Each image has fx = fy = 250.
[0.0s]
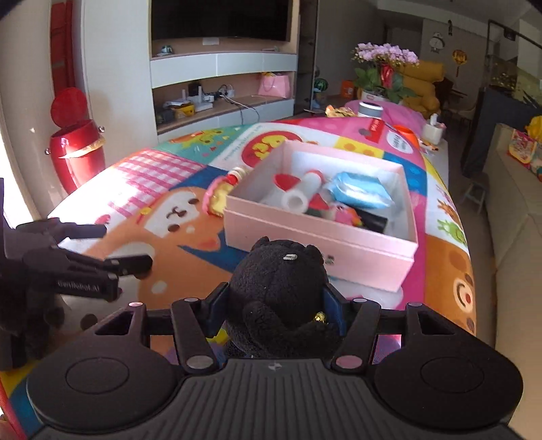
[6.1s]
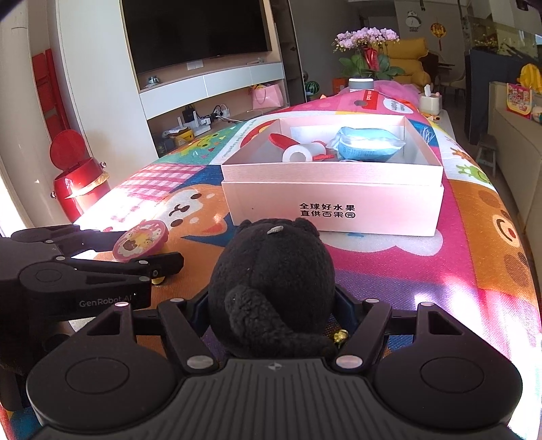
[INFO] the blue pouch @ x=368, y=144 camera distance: 24.7 cm
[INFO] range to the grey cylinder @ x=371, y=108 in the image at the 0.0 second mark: 54.5 cm
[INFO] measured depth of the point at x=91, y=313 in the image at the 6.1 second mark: 10.7 cm
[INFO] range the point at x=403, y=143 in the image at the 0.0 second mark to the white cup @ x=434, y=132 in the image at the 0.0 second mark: 81.5 cm
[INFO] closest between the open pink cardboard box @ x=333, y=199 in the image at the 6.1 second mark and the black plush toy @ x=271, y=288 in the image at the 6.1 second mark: the black plush toy
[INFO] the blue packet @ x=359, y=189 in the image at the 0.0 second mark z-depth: 28.6 cm
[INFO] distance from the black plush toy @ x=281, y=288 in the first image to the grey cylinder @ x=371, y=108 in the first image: 59.0 cm
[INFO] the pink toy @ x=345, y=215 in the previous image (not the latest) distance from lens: 26.6 cm
